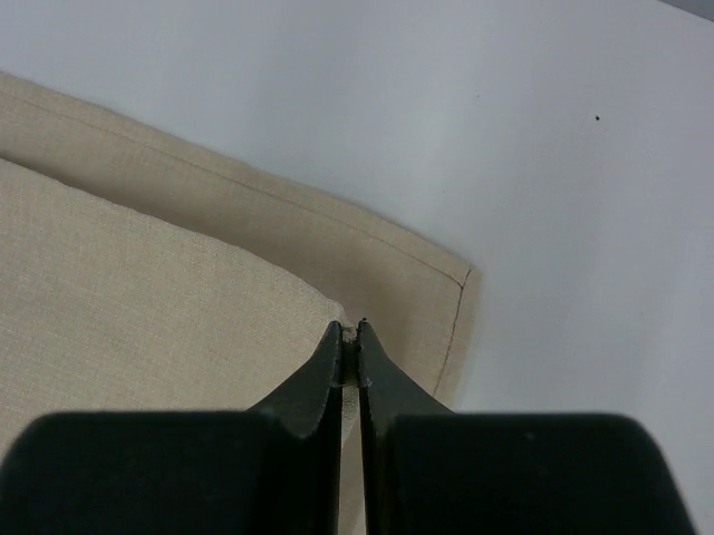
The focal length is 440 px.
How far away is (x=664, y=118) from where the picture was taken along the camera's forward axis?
0.249m

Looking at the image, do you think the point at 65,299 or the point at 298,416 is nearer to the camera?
the point at 298,416

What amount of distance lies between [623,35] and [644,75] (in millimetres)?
26

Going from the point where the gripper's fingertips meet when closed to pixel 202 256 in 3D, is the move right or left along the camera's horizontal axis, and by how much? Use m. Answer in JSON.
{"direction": "left", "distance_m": 0.076}

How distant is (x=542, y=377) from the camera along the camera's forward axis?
23.6 cm

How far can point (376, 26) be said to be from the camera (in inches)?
9.17

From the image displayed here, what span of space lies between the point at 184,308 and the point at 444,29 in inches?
8.07

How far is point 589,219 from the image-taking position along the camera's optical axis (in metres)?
0.242

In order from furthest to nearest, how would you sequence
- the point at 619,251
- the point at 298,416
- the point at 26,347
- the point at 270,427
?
1. the point at 619,251
2. the point at 26,347
3. the point at 298,416
4. the point at 270,427

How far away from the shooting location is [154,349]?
0.224m

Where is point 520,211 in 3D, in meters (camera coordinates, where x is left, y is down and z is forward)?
(-0.090, -0.031, 0.238)

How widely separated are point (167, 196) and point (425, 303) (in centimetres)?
14.2

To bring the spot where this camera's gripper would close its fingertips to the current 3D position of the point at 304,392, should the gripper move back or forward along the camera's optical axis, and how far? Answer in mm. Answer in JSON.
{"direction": "back", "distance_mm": 62}

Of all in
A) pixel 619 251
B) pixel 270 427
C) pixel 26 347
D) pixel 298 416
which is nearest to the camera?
pixel 270 427

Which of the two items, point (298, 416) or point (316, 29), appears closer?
point (298, 416)

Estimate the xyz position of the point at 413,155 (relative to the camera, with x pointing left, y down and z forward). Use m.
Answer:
(-0.031, -0.060, 0.233)

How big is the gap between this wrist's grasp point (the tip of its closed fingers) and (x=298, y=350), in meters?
0.087

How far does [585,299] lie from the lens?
24.0 centimetres

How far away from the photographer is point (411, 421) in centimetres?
3.6

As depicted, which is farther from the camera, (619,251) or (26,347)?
(619,251)

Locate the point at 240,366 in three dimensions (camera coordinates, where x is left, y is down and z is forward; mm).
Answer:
(60, 51, 227)

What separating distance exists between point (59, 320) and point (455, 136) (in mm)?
227

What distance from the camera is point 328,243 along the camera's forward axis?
22.5 cm

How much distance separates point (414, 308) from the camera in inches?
8.99

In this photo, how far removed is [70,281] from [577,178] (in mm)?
276

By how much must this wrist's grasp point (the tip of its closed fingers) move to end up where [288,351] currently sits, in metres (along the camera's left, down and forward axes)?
(0.033, 0.023, 0.079)

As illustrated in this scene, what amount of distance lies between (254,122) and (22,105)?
112mm
